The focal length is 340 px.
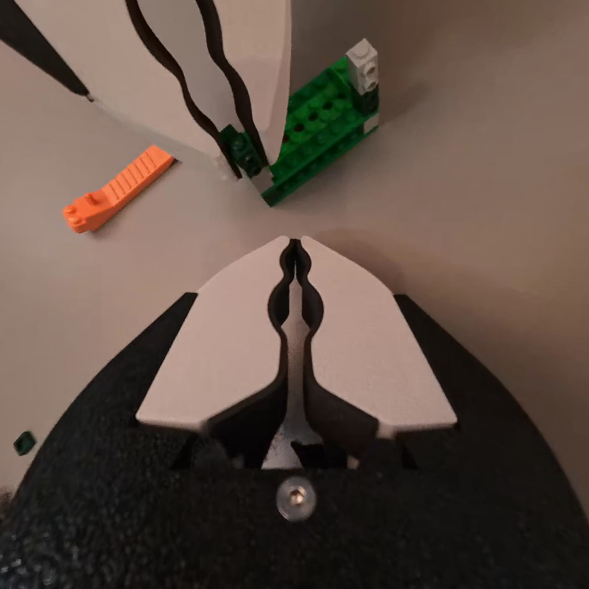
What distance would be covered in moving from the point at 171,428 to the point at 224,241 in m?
0.114

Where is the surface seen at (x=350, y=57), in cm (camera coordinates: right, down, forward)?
(2.0, -8.5, 11.3)

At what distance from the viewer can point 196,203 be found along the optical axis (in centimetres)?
17.4

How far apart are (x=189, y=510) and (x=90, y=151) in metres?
0.219

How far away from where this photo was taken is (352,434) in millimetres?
72

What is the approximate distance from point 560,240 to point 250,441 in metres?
0.136

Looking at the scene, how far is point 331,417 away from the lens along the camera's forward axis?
0.073 meters

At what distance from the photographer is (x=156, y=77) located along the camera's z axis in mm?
93

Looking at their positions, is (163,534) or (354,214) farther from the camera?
(354,214)

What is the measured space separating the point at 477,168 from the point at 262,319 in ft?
0.390

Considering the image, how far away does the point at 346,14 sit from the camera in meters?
0.169

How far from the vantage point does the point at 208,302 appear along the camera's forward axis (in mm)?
93

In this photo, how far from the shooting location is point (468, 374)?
2.97 inches

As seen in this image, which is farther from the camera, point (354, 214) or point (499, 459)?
point (354, 214)

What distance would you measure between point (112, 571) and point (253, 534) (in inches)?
0.70

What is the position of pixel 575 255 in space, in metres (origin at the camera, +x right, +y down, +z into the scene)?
(0.107, -0.016, 0.128)

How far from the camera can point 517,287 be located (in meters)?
0.131

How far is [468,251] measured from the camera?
0.137 m

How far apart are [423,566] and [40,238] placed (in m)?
0.235

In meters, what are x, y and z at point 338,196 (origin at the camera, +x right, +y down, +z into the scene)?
(0.021, -0.047, 0.155)
